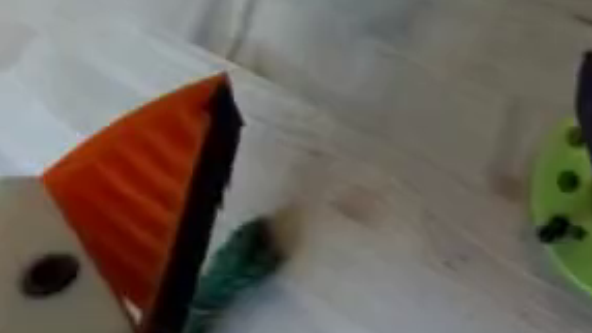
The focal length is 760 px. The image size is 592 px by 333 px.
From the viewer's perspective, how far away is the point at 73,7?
61.0 cm

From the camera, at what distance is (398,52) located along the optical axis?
1.362 feet

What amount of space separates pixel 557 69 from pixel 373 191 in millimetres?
118

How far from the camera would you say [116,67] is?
22.15 inches

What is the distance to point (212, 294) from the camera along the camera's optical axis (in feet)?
1.44

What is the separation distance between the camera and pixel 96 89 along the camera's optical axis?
22.47 inches

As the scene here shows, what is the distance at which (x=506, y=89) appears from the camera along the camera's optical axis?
37.2cm

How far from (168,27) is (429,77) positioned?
215 millimetres

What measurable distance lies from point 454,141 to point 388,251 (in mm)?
67

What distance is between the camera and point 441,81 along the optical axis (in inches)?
15.58

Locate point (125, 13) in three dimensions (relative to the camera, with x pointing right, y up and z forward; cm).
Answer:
(-12.5, 11.4, 56.8)

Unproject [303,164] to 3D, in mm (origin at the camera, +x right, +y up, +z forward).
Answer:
(5, 2, 444)

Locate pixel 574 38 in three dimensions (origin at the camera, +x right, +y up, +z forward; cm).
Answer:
(13.6, 6.2, 35.4)

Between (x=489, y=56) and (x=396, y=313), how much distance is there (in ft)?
0.46

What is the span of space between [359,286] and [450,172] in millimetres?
78

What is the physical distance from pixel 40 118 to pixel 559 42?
407 mm

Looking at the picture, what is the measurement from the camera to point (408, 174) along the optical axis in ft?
1.31

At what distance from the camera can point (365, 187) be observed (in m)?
0.42
